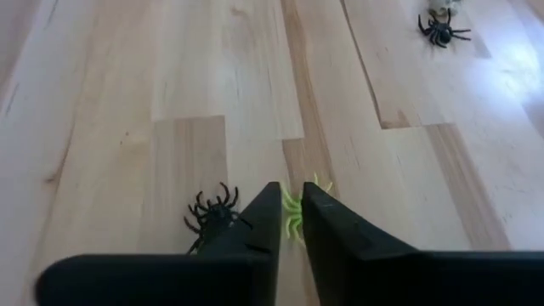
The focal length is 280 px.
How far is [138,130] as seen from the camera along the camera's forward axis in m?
0.156

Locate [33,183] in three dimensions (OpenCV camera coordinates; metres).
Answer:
(-0.123, 0.017, 0.142)

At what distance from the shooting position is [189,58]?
7.01 inches

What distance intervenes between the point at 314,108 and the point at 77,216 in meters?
0.136

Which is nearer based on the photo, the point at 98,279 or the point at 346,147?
the point at 98,279

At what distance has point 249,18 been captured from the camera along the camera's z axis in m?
0.194

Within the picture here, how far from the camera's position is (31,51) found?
0.181 metres

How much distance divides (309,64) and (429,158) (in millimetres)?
89

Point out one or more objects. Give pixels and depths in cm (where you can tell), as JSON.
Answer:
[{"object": "black spider", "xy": [210, 211], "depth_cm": 13.5}, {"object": "yellow-green spider", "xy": [295, 204]}]

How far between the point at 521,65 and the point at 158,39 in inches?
9.31

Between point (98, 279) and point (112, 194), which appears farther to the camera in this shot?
point (112, 194)

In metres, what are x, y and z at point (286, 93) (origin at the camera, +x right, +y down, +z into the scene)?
(0.010, -0.035, 0.166)

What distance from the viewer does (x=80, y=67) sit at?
0.175 m

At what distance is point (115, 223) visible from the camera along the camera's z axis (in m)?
0.133

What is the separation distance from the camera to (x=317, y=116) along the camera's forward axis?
0.521 ft

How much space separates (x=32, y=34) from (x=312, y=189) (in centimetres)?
21.9

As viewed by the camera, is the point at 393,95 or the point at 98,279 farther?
the point at 393,95

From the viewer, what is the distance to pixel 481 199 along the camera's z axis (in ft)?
0.452
